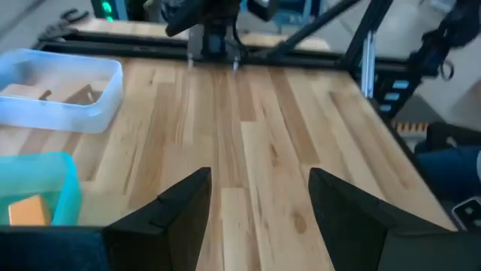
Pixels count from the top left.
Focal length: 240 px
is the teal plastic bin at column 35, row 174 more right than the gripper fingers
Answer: No
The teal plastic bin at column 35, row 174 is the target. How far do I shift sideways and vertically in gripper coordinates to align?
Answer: Left: 27.0 centimetres and down: 9.1 centimetres
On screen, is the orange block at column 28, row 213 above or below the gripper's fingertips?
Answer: Below
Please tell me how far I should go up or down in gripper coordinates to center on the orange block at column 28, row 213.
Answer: Down: 11.7 centimetres
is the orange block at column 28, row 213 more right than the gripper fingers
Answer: No
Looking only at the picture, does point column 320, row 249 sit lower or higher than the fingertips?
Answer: Lower
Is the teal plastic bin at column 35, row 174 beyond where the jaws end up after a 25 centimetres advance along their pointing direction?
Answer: No
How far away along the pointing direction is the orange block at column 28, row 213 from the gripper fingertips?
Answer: 12.8 centimetres
